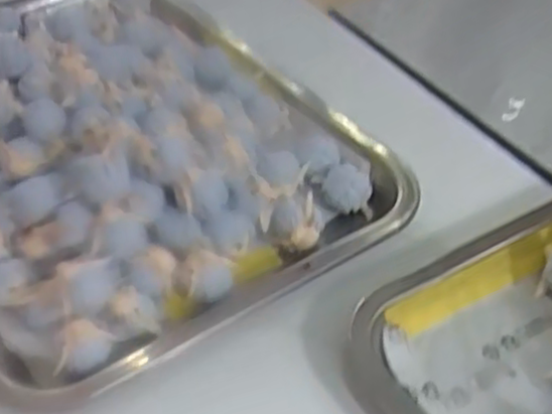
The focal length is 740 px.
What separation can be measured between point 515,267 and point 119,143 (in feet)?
0.718

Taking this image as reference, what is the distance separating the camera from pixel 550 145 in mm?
497

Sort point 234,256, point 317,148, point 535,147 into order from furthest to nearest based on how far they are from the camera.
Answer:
1. point 535,147
2. point 317,148
3. point 234,256

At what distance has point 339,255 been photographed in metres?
0.396

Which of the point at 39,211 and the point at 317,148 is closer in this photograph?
the point at 39,211

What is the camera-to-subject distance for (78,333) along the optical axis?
344mm

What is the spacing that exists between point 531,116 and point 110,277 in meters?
0.307

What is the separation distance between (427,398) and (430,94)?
240 mm

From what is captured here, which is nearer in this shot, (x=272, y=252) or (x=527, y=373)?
(x=527, y=373)

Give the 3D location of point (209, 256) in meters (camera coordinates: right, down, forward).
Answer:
(-0.035, 0.026, 0.384)

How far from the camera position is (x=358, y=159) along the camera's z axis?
0.449 m

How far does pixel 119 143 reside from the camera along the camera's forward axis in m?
0.390

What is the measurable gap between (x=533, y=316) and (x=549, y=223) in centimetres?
5.5

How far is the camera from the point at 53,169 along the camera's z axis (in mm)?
415

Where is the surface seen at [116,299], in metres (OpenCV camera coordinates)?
(-0.079, 0.046, 0.357)

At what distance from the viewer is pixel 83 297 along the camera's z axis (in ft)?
1.154

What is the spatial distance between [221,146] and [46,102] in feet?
0.374

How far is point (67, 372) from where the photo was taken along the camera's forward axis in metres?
0.346

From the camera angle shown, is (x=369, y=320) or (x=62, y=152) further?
(x=62, y=152)

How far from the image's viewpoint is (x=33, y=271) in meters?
0.379

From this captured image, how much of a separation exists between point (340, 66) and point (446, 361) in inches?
9.36

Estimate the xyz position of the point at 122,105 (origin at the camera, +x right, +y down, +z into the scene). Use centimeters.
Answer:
(-9.3, -6.2, 44.3)

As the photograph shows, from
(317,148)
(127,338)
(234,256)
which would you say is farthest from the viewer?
(317,148)
